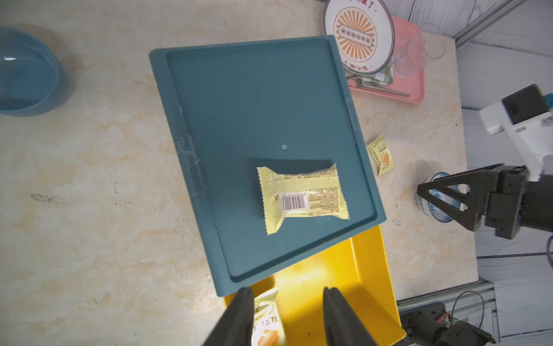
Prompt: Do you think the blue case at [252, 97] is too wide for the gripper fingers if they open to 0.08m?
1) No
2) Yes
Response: 2) Yes

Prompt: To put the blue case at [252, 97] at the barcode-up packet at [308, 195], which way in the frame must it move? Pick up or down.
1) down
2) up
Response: 1) down

